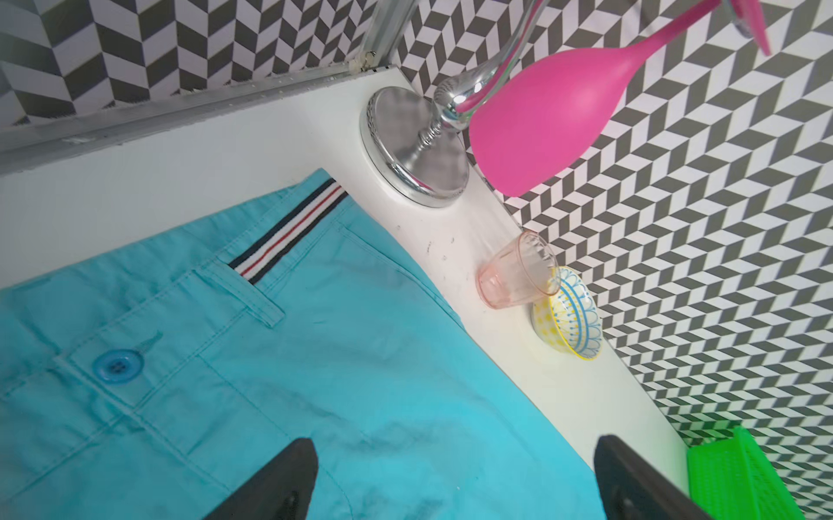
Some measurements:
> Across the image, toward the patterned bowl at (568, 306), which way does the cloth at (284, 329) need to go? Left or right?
right
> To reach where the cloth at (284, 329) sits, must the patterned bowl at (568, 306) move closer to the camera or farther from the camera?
closer
